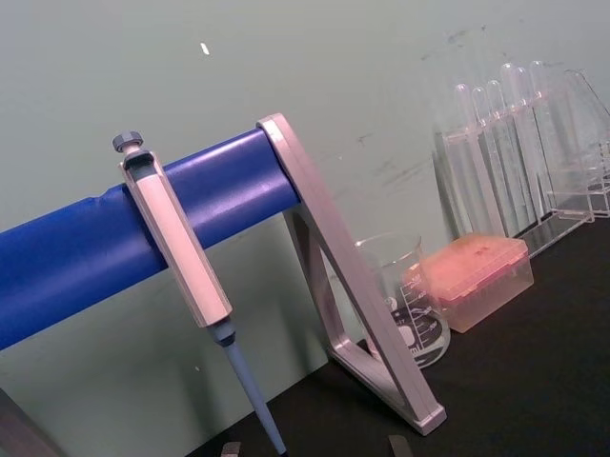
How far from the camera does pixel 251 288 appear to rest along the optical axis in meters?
0.502

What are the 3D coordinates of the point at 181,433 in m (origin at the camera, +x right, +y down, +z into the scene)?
(-0.163, 0.275, 0.484)

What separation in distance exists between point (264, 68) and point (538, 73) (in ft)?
1.603

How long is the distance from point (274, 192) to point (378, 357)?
271 mm

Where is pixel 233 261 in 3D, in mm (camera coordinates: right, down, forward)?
(-94, 50, 488)

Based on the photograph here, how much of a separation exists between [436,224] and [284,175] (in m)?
0.382

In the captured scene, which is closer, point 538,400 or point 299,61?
point 538,400

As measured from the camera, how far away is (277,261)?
0.511 metres

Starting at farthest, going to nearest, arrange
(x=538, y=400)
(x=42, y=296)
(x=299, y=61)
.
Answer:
(x=299, y=61) → (x=538, y=400) → (x=42, y=296)

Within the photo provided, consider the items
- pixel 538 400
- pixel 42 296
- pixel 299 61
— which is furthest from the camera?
pixel 299 61

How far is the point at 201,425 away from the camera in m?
0.493

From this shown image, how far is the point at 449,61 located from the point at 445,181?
0.633 feet

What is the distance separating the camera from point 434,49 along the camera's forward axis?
1.930 feet

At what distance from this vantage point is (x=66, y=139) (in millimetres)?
418

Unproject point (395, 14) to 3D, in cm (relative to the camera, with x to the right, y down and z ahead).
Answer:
(13.2, -31.1, 55.7)

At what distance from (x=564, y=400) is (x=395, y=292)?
0.193 meters

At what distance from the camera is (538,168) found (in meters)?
0.648

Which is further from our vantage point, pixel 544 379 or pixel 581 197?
pixel 581 197

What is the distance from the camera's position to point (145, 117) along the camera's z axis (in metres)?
0.446

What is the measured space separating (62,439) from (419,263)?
47.2 cm

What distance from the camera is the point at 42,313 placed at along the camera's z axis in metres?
0.248

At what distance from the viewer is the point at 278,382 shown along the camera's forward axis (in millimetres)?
524
